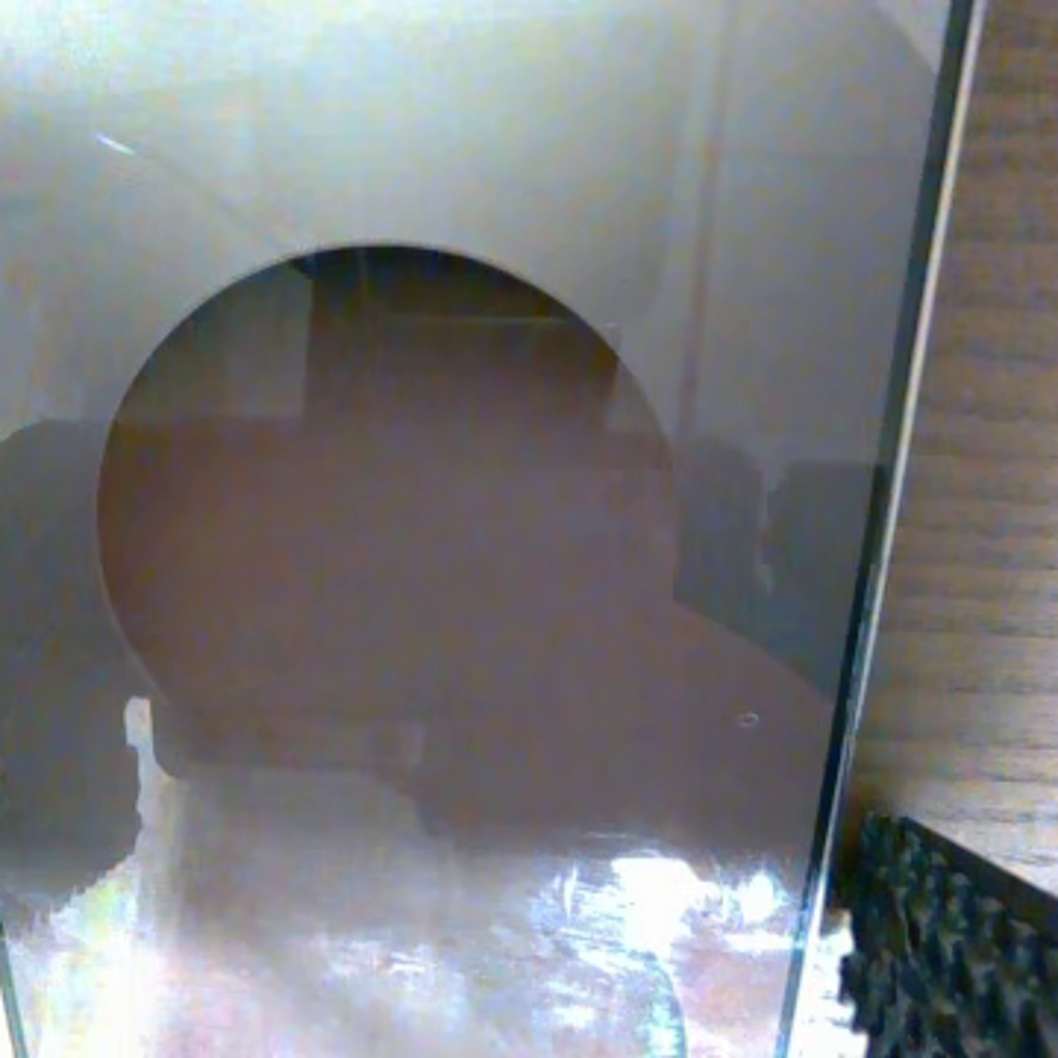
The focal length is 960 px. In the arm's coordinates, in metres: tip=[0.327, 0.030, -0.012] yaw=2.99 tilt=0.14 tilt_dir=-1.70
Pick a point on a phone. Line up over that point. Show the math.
Phone: at (395, 304)
Where the gripper would land: (389, 867)
Gap right in the image ≈ 0.001 m
Gap up in the image ≈ 0.056 m
Image right, in the arm's axes = (cos(yaw), sin(yaw)) = (cos(2.99), sin(2.99)) = (-0.989, 0.151)
Image up, in the arm's axes = (-sin(yaw), cos(yaw)) = (-0.151, -0.989)
Move = gap right × image right + gap up × image up = 0.001 × (-0.989, 0.151) + 0.056 × (-0.151, -0.989) = (-0.009, -0.055) m
New position = tip + move = (0.327, 0.030) + (-0.009, -0.055) = (0.318, -0.025) m
Length of the move = √((-0.009)² + (-0.055)²) = 0.056 m
Lined up to begin with (within 0.02 m)? 0.056 ≥ 0.02, so no
